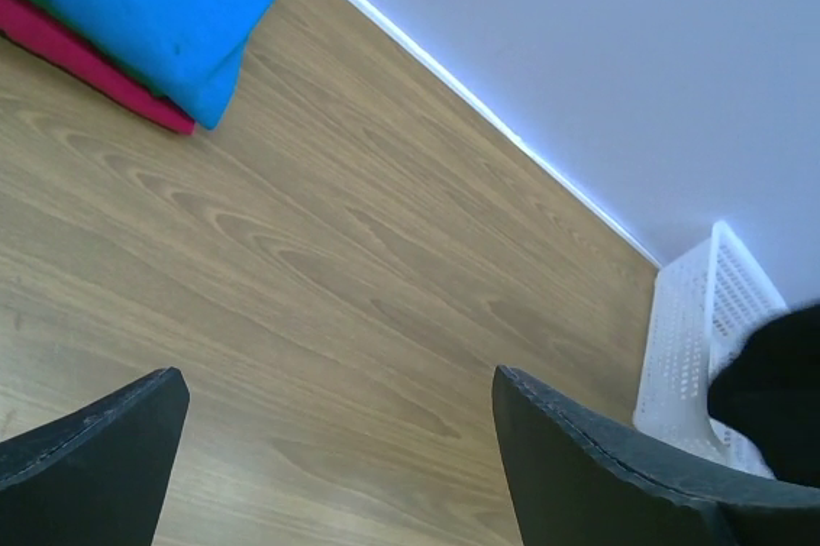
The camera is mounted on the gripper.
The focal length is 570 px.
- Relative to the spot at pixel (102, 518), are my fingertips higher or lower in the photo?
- Higher.
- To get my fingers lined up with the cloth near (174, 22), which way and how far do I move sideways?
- Left 11.2 centimeters.
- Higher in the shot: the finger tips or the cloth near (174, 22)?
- The cloth near (174, 22).
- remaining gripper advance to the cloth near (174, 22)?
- 29.2 centimeters.
